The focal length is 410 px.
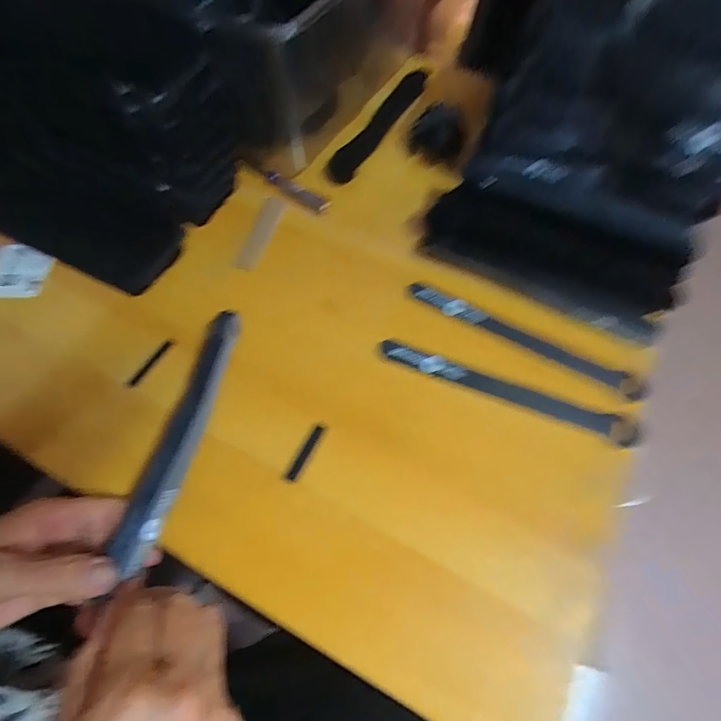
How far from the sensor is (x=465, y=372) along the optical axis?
32.4 cm

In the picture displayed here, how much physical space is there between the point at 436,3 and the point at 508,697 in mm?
2520

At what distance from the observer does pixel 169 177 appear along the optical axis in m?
0.383

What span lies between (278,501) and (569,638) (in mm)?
195

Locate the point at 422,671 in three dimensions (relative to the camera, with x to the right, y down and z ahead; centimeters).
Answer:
(3.6, 18.2, 24.2)

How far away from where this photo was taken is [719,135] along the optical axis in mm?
306

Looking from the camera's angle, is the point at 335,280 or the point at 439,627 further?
the point at 335,280

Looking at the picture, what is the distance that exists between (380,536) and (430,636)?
0.063 metres

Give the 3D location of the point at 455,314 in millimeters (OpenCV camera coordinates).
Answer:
(81, -40, 355)

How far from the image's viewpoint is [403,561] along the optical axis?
0.270m

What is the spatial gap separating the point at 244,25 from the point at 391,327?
0.240 metres

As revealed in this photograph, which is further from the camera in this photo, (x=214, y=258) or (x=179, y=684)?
(x=214, y=258)

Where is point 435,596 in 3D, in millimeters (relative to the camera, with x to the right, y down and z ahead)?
(47, 149, 261)

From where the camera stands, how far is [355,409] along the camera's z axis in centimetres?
31.6

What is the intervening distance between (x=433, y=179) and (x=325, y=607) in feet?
1.338

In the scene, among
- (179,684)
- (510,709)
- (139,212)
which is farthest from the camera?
(139,212)

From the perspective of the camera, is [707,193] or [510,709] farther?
[707,193]

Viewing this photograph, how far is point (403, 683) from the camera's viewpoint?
0.239 m

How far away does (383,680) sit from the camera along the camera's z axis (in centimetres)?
24.0

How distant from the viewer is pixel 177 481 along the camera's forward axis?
0.264 metres

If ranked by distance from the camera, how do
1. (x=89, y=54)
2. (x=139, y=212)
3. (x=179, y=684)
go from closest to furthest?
(x=179, y=684) → (x=89, y=54) → (x=139, y=212)

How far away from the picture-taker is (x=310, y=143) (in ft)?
1.479

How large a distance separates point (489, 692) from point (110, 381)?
0.333 m
